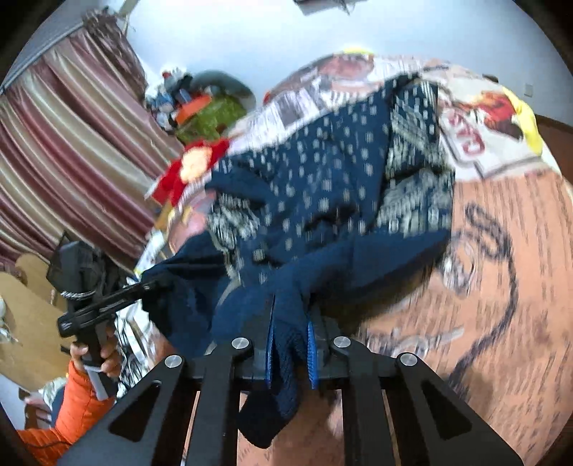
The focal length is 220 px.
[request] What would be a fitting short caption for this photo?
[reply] Handheld grippers handling a navy patterned garment on a bed
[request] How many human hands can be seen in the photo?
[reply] One human hand can be seen.
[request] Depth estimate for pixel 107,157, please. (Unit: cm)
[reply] 119.0
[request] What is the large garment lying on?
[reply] It is lying on a bed with a patterned cover.
